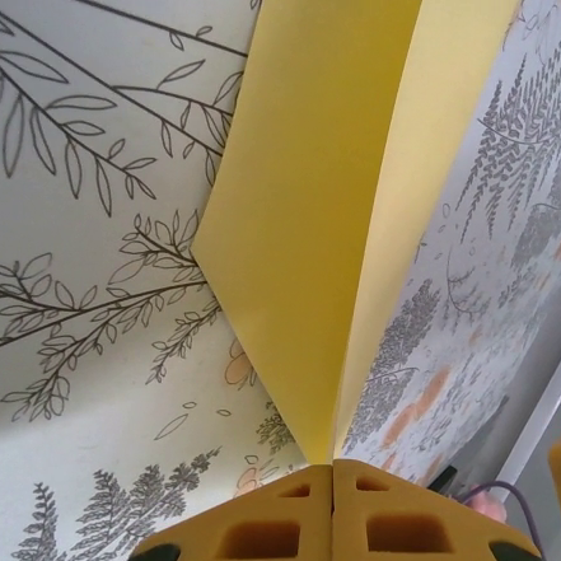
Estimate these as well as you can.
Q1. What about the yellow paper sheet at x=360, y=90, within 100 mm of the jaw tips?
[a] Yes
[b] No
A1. a

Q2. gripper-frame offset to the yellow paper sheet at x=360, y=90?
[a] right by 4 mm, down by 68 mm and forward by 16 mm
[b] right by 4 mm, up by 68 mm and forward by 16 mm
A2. b

